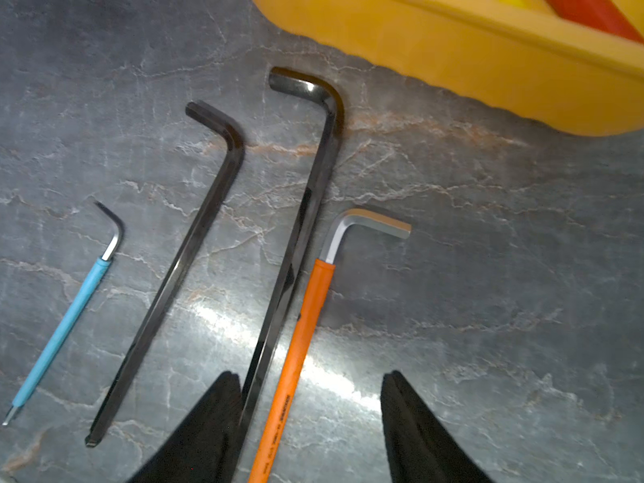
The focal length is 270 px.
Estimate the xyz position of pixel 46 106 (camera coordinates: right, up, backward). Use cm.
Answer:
(-17.4, 7.9, -15.8)

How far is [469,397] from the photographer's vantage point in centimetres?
14.8

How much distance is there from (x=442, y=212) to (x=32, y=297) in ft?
0.826

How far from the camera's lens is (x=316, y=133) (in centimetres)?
14.9

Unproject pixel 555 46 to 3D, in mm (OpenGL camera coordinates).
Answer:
(73, 57, -89)

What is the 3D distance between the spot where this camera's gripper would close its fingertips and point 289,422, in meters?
0.074

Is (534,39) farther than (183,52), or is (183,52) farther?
(183,52)

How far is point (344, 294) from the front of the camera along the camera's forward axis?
15.0cm

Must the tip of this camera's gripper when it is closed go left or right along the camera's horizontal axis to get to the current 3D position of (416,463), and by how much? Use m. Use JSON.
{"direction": "right", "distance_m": 0.030}

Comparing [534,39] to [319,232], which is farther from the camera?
[319,232]

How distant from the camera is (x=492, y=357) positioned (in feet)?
0.481

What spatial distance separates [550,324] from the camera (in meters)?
0.145

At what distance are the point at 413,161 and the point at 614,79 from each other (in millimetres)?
72

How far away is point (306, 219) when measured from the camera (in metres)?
0.148

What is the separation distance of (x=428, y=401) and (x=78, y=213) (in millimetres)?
228

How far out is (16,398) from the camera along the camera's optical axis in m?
0.160

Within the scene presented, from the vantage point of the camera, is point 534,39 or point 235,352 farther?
point 235,352

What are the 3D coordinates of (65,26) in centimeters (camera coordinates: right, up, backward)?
(-16.1, 12.5, -15.7)

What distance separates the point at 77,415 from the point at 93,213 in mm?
117

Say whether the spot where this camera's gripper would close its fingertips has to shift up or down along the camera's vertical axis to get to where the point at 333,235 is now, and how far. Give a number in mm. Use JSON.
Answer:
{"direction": "up", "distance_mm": 52}

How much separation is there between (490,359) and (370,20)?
16.1 centimetres

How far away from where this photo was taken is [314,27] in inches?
5.28

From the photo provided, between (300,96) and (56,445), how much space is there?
24.9 centimetres

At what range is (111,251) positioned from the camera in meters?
0.156

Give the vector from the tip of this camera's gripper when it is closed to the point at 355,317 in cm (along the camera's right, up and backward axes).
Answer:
(2.3, 1.1, -5.4)
